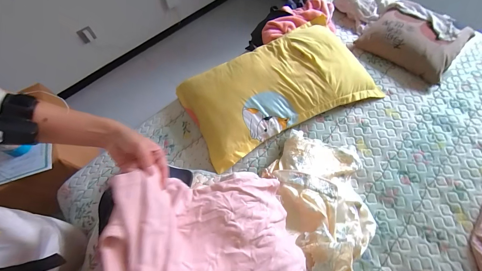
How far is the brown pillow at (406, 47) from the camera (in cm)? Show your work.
Opposite edges: (369, 24), (450, 64)
Physical size ≈ 39.7 cm
Size in the image = √((450 − 369)² + (64 − 24)²) = 90 px
Focal length ≈ 210 px
Distance from the camera = focal length × physical size / size in the image = 210 × 39.7 / 90 = 92.6 cm
